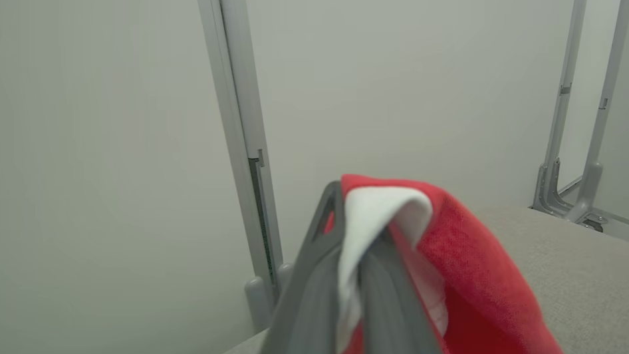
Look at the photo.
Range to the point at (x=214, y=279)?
636 millimeters
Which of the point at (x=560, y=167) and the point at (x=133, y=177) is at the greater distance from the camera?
the point at (x=560, y=167)
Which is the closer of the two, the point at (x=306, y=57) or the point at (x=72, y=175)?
the point at (x=72, y=175)
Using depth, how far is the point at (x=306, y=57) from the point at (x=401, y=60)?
211 millimeters
